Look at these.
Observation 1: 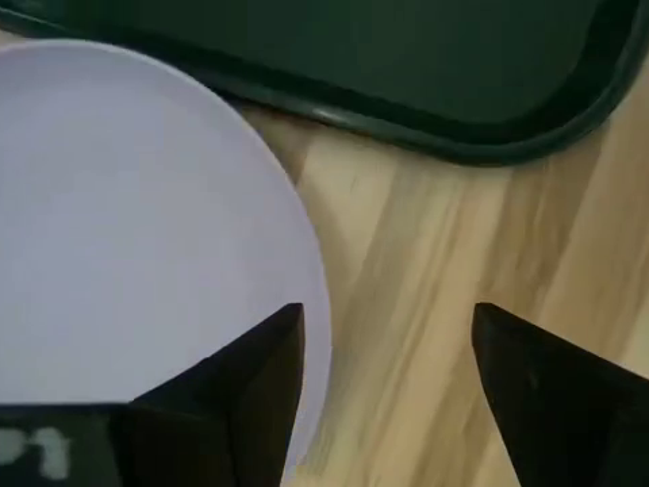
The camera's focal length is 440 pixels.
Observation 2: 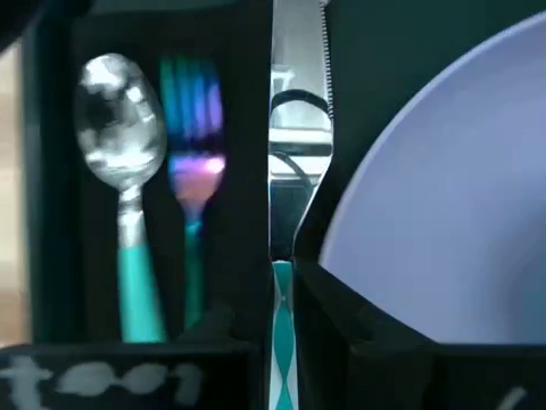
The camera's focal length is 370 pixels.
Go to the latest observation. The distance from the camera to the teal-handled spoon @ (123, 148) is 158mm.
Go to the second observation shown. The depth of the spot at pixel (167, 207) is 168mm.
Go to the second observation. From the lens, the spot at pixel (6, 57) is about 172mm away.
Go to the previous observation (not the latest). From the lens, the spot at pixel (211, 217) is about 206mm away.
